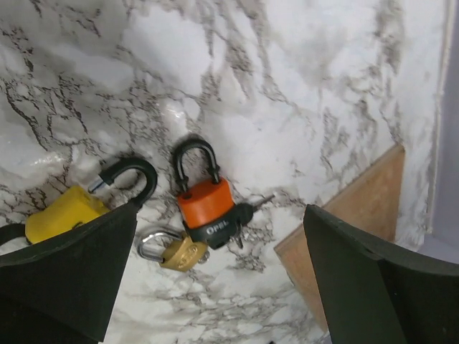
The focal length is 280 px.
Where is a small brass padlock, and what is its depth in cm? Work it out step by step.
Pixel: (182, 254)
Endpoints: (166, 268), (179, 232)
Span in the image = √((179 - 166)² + (268 - 232)²) = 38 px
True span ≈ 3.4 cm
Depth = focal length × true span / span in the image = 280 × 3.4 / 38 = 25.1 cm
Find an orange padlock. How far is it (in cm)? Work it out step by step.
Pixel: (206, 203)
Endpoints: (178, 200), (228, 186)
Span in the image = √((228 - 178)² + (200 - 186)²) = 52 px
True span ≈ 4.1 cm
Depth = focal length × true span / span in the image = 280 × 4.1 / 52 = 22.1 cm
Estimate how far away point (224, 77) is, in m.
0.19
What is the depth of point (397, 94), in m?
0.32
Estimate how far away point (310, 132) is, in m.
0.27
